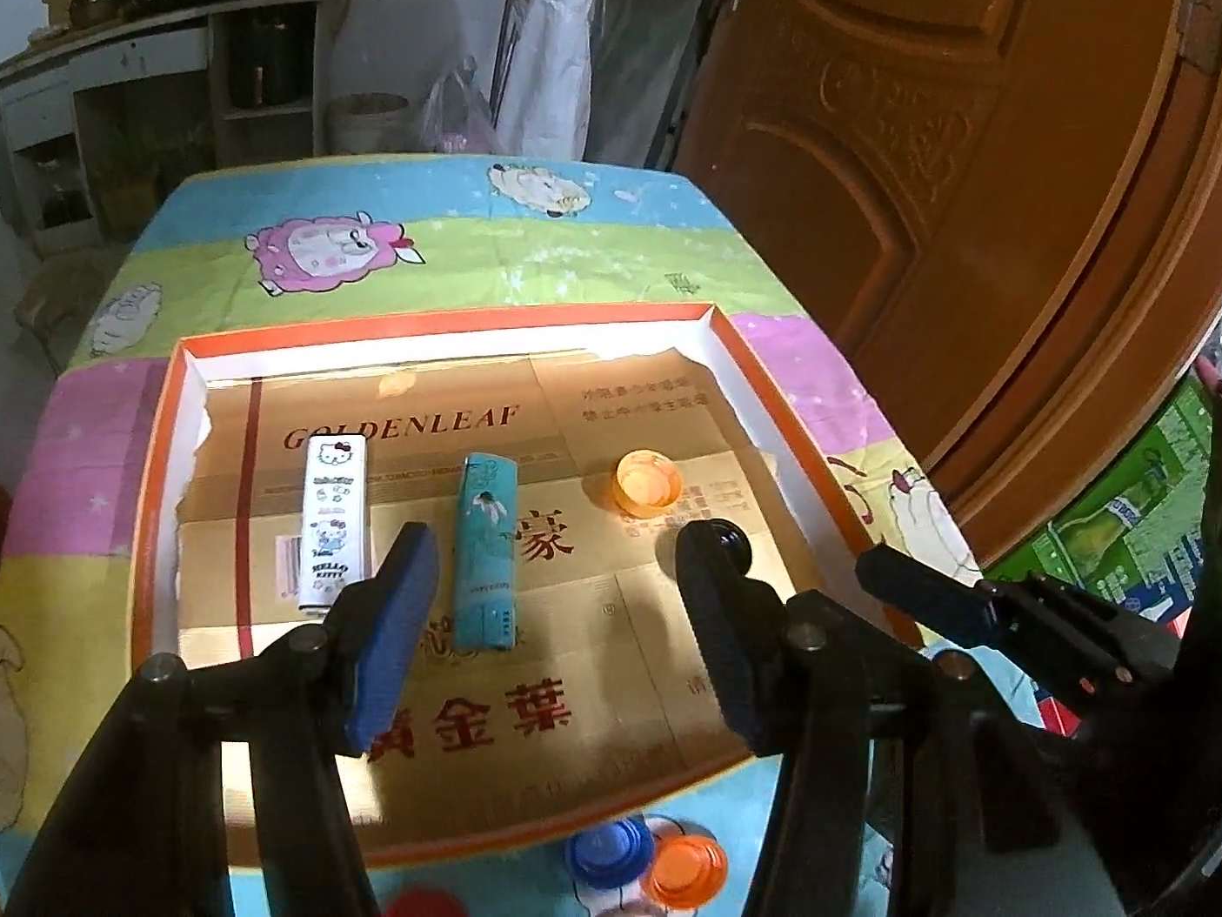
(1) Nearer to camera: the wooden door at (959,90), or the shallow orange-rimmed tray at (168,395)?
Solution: The shallow orange-rimmed tray
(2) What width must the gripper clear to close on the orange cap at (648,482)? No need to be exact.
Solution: 3 centimetres
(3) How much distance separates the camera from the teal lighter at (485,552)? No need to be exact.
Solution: 19 centimetres
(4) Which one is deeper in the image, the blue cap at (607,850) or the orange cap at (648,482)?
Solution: The orange cap
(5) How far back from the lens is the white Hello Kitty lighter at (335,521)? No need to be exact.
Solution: 19 centimetres
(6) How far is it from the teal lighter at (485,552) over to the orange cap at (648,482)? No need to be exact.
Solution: 8 centimetres
